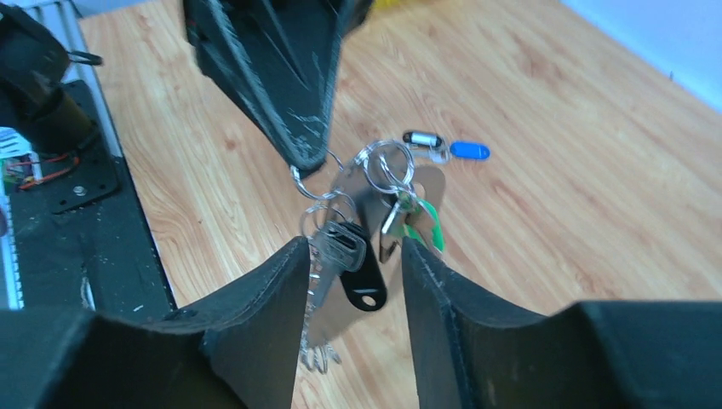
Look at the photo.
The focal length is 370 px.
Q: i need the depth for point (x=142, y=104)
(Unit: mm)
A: About 473 millimetres
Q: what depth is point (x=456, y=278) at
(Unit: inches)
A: About 3.9 inches
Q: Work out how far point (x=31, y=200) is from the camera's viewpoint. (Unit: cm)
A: About 39.3 centimetres
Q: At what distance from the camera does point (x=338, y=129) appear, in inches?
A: About 18.1 inches
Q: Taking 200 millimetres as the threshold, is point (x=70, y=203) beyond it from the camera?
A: Yes
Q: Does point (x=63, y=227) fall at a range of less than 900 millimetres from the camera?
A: Yes
